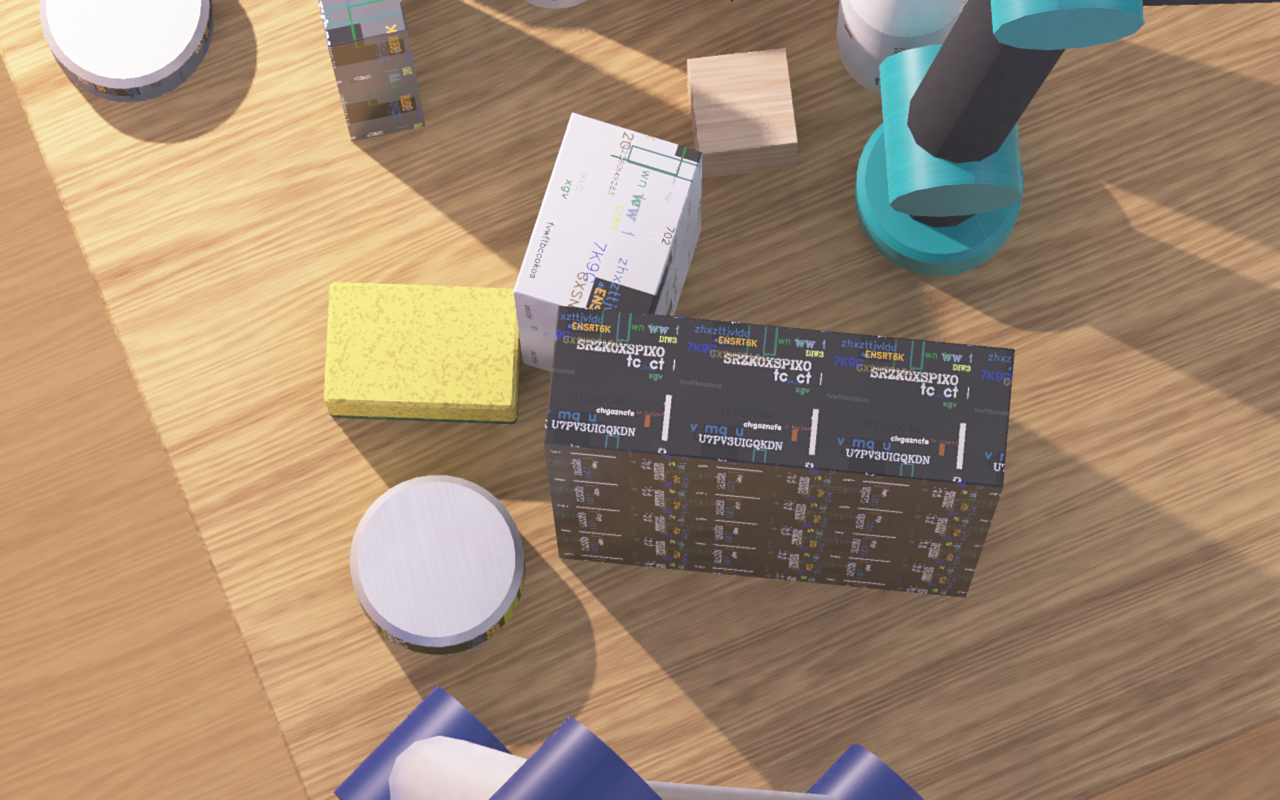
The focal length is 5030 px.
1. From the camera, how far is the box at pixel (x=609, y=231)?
about 7.7 ft
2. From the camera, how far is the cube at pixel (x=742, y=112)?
about 8.1 ft
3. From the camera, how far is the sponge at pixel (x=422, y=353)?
about 8.1 ft
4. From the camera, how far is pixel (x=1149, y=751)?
about 8.1 ft
